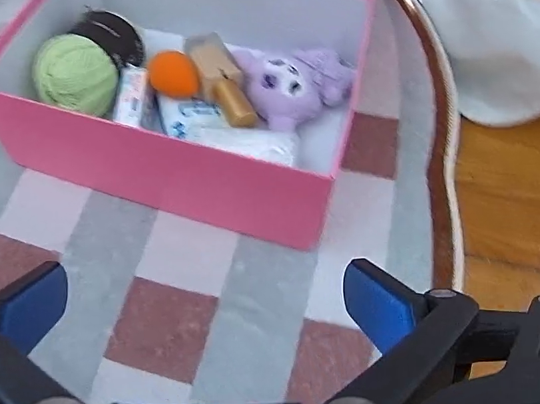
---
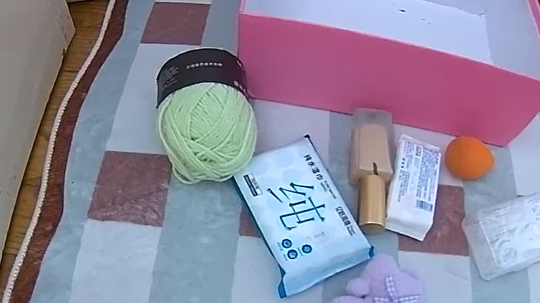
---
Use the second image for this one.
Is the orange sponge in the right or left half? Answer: right
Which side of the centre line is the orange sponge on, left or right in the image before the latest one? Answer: left
